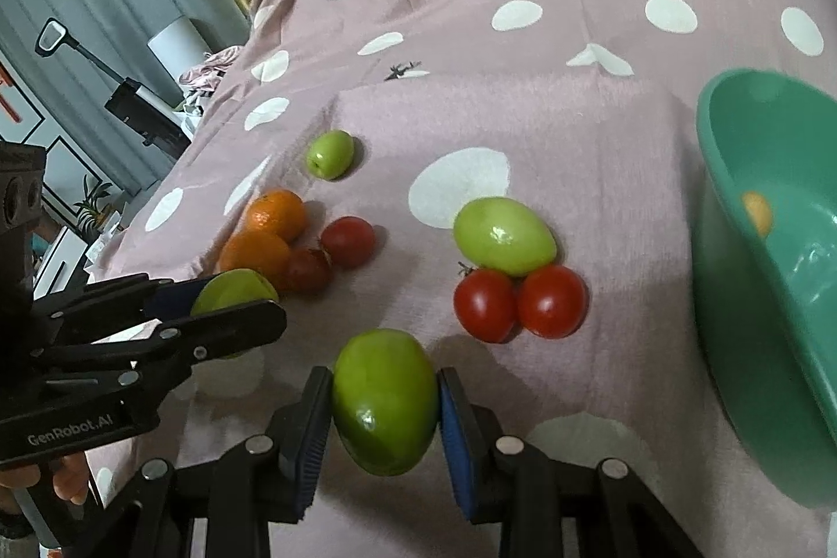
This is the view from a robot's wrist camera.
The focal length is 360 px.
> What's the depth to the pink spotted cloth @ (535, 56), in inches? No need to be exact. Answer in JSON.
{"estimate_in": 10}
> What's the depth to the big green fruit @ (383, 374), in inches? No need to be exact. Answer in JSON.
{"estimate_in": 4}
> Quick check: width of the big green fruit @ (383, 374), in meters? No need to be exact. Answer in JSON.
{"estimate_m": 0.03}
